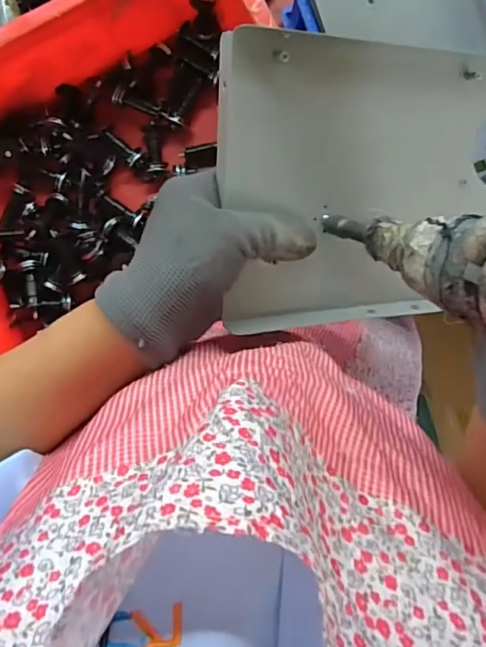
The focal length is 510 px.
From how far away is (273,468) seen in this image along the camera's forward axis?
162mm

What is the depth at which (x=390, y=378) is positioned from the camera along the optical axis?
0.486 m

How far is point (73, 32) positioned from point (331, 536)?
48.4 cm

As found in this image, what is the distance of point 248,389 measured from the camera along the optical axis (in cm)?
19.7

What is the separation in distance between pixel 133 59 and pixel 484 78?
38.0cm

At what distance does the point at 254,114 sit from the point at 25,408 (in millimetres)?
201

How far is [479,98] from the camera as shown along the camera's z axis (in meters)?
0.328

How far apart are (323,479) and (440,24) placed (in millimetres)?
481

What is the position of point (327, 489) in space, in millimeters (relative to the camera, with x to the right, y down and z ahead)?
(30, 58, 206)

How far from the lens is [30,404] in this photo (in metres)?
0.276

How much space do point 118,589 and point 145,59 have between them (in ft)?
1.767

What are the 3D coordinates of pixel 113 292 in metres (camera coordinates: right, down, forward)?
(-0.069, -0.018, 0.268)

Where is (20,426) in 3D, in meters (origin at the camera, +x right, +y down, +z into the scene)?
(-0.119, 0.051, 0.278)

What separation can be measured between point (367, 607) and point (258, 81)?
234 mm

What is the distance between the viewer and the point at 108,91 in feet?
1.742

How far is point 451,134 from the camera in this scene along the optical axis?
12.89 inches

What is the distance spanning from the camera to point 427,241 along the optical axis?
0.724ft

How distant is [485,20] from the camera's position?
1.568 feet
